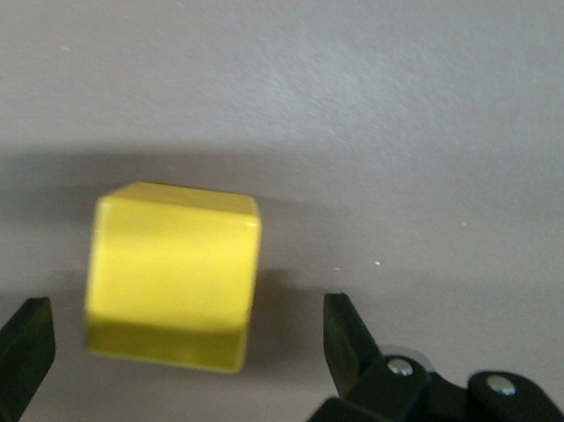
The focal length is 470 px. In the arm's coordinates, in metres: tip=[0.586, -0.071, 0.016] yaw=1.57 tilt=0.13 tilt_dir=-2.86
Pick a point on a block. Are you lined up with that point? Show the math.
Block: at (174, 254)
Where the gripper would land: (190, 319)
Gap right in the picture ≈ -0.003 m
Gap up in the picture ≈ 0.028 m
Picture right, in the arm's axes = (cos(yaw), sin(yaw)) = (cos(1.57), sin(1.57)) = (0.001, 1.000)
Picture up, in the arm's axes = (-sin(yaw), cos(yaw)) = (-1.000, 0.001)
Move = gap right × picture right + gap up × picture up = -0.003 × (0.001, 1.000) + 0.028 × (-1.000, 0.001) = (-0.028, -0.003) m
Target = tip + move = (0.586, -0.071) + (-0.028, -0.003) = (0.558, -0.074) m
Length of the move = √((-0.028)² + (-0.003)²) = 0.028 m
Lined up (within 0.02 m)? 0.028 ≥ 0.02, so no
